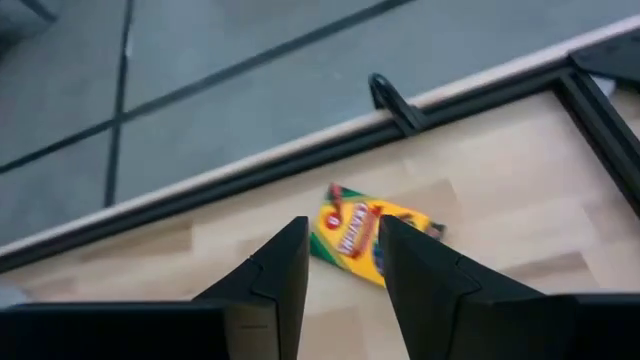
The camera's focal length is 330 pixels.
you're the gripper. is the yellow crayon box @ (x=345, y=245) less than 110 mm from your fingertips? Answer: no
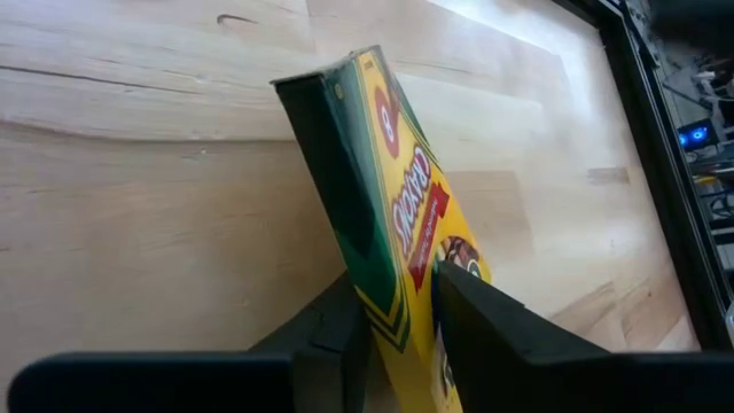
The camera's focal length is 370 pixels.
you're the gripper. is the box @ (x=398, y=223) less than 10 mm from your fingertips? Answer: no
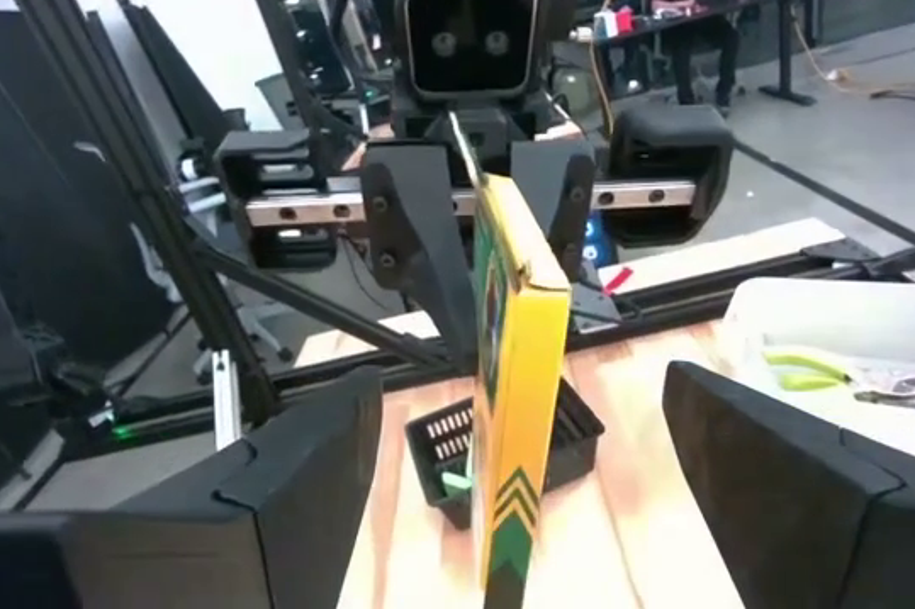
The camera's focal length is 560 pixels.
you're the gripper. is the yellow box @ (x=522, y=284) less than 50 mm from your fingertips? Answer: yes
